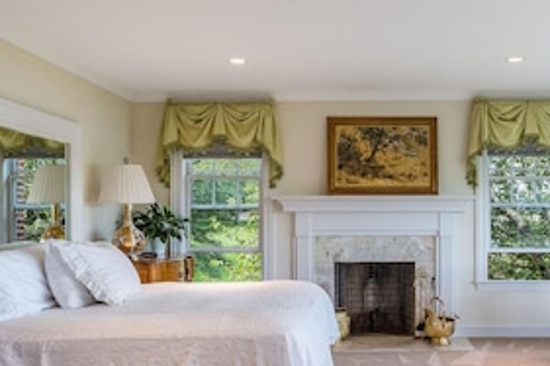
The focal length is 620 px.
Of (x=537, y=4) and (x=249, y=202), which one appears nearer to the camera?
(x=537, y=4)

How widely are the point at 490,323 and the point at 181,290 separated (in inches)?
129

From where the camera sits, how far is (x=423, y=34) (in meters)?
4.19

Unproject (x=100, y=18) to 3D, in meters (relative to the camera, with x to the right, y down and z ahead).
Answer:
(-1.04, -1.00, 4.12)

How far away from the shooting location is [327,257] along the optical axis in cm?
607

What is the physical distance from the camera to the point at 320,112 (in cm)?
625

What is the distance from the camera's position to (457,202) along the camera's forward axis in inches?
232

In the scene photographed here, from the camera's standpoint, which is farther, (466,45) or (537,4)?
(466,45)

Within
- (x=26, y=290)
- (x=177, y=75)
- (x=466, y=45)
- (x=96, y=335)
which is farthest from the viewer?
(x=177, y=75)

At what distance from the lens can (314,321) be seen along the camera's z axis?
350 cm

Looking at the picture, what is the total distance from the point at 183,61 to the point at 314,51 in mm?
1090

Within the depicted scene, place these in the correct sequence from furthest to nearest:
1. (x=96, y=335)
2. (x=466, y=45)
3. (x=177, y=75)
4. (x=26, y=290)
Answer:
(x=177, y=75) > (x=466, y=45) > (x=26, y=290) > (x=96, y=335)

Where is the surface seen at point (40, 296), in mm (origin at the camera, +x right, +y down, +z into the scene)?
(-1324, 666, 3746)

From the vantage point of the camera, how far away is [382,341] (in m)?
5.75

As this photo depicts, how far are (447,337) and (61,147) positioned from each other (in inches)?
146

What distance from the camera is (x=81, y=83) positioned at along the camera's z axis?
18.2 ft

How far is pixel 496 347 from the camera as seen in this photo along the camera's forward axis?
5363mm

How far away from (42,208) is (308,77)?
2.40m

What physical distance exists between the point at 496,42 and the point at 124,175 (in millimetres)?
3207

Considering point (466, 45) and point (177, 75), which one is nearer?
point (466, 45)

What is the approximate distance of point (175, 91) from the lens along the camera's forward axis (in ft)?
20.4

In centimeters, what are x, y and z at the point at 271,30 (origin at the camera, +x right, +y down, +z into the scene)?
(0, -100, 422)

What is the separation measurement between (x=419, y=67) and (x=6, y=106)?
3052 mm
